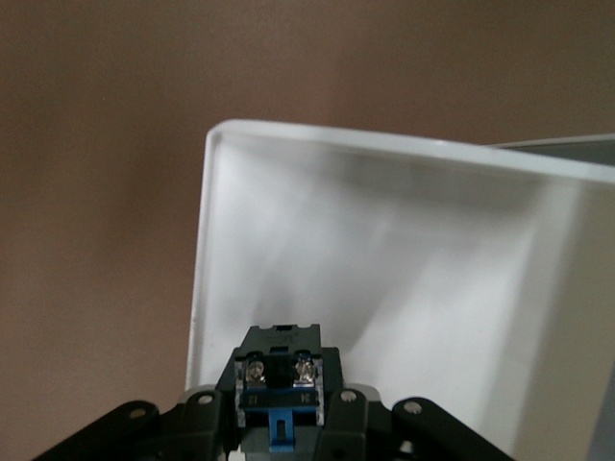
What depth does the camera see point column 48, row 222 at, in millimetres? 348 mm
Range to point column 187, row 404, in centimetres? 11.4 cm
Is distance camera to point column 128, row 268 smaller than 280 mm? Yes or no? No
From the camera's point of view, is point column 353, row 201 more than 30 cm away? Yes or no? No
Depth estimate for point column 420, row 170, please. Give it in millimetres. 155 mm
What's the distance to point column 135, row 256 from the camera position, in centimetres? 36.4 cm
